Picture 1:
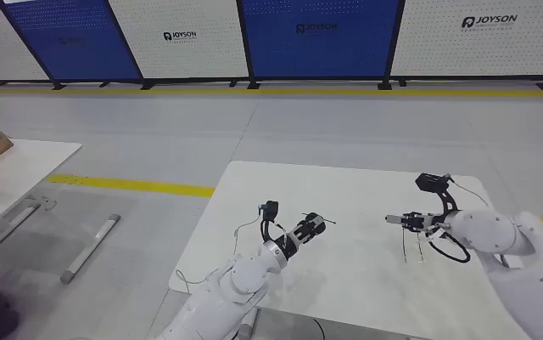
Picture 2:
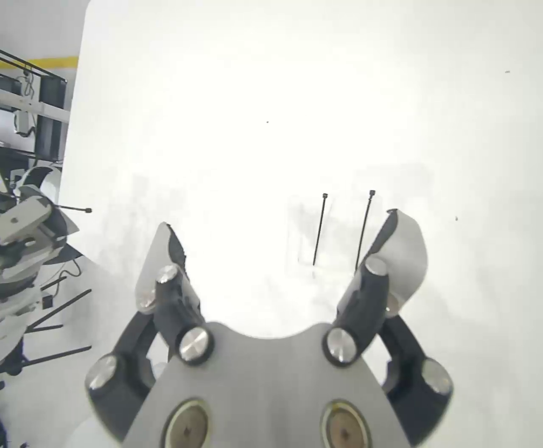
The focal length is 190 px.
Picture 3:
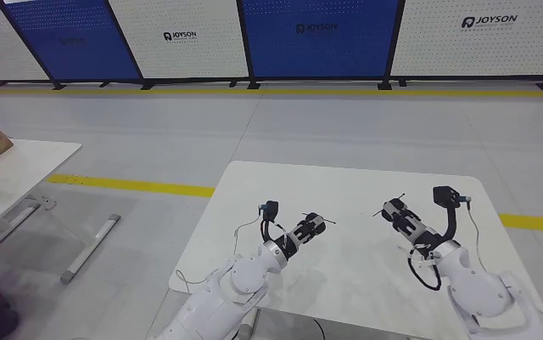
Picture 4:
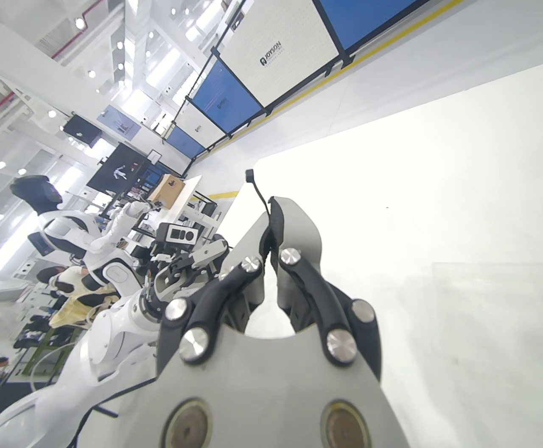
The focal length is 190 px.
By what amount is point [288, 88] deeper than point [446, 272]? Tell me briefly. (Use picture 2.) Point [288, 88] is 5.7cm farther back.
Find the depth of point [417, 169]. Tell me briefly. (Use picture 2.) 20.3cm, roughly.
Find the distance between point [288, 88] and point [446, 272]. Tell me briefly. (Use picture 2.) Roughly 28.5cm in a straight line.
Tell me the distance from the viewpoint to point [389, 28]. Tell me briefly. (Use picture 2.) Somewhere near 20.3cm.
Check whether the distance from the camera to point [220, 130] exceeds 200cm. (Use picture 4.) Yes
